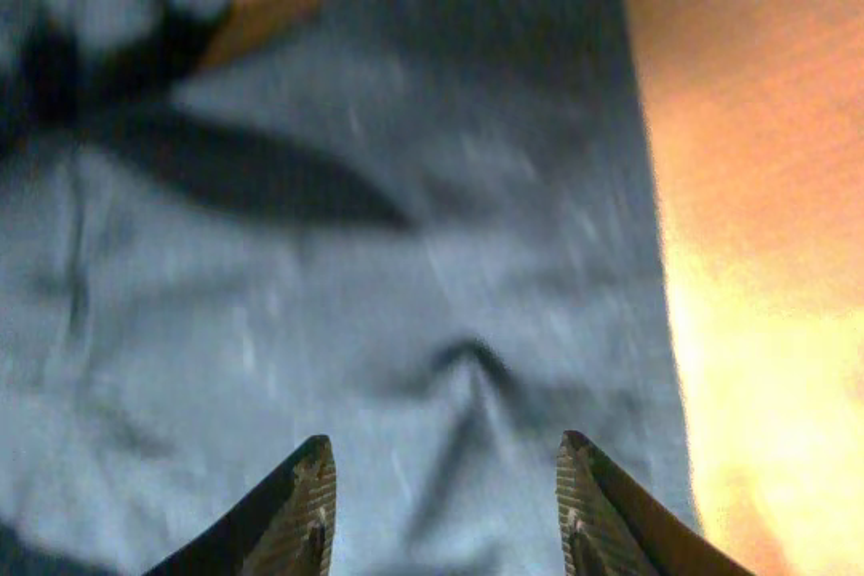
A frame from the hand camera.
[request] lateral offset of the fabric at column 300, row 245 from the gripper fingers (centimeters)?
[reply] left: 4.7 cm
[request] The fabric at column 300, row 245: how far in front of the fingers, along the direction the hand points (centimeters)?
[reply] 8.8 cm
